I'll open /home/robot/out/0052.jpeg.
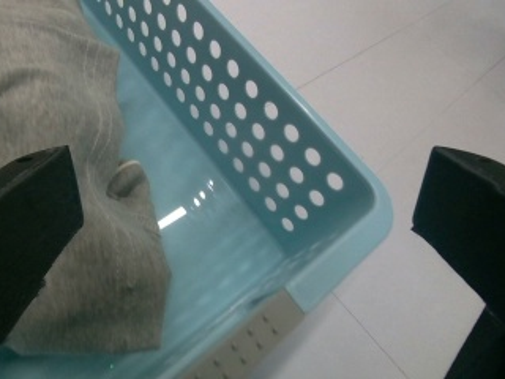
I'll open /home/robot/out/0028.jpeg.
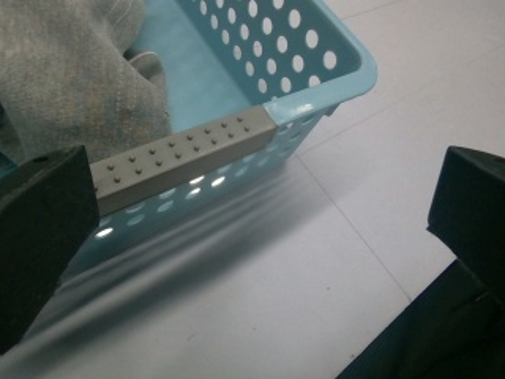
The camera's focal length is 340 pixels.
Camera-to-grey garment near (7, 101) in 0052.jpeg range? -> 10.9 cm
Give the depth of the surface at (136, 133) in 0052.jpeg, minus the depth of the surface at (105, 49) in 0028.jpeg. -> 8.4 cm
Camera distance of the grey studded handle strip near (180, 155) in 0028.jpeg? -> 10.0 cm
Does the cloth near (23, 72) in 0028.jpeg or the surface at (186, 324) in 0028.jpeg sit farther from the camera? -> The surface at (186, 324) in 0028.jpeg
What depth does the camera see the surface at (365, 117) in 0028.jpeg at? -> 24.8 cm
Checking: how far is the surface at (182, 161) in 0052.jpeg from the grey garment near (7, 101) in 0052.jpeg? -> 11.1 cm
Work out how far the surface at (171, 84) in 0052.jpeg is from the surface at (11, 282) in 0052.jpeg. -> 17.6 cm
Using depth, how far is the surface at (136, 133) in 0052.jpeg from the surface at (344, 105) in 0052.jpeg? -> 16.8 cm
